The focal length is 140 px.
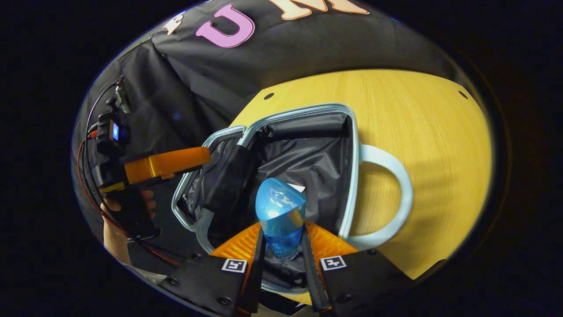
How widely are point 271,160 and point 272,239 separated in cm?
21.6

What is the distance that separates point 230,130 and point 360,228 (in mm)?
401

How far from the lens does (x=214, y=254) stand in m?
0.073

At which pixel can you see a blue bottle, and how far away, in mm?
(281, 219), 88 mm

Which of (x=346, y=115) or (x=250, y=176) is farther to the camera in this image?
(x=250, y=176)

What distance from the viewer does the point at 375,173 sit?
208mm

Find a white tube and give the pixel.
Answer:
(298, 189)

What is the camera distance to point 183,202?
338mm

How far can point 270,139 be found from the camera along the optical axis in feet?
1.051

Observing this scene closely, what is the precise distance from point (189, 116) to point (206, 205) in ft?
2.309

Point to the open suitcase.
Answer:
(308, 116)

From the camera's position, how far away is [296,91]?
1.614 ft

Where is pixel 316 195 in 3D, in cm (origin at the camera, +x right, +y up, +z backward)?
(5.8, -6.4, -22.9)

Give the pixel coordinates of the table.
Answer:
(422, 131)

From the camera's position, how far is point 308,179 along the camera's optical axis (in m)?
0.251

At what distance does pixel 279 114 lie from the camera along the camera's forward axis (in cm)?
26.9

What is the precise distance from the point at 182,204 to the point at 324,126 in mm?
447

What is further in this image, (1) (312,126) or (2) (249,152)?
(2) (249,152)

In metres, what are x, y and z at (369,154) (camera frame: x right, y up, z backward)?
(0.132, 0.013, -0.183)

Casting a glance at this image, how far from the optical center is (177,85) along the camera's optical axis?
21.60 inches

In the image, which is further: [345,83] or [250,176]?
[345,83]
